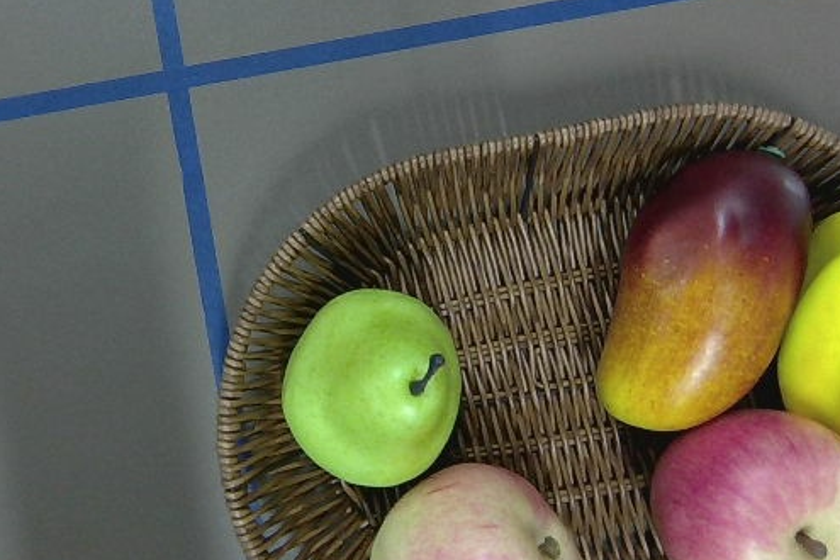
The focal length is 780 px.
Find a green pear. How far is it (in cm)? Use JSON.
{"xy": [370, 384], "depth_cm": 27.5}
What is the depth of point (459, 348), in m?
0.352
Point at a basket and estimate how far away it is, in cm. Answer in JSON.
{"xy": [506, 274], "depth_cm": 35.1}
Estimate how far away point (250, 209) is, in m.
0.362
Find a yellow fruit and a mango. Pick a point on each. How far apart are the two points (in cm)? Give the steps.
Yellow fruit: at (828, 324), depth: about 29.4 cm
Mango: at (701, 291), depth: about 29.8 cm
Offset in the image plane: about 4.8 cm
Depth offset = 29.8 - 29.4 = 0.4 cm
Distance = sqrt(offset in the image plane^2 + depth offset^2) = sqrt(4.8^2 + 0.4^2) = 4.8 cm
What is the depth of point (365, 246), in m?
0.342
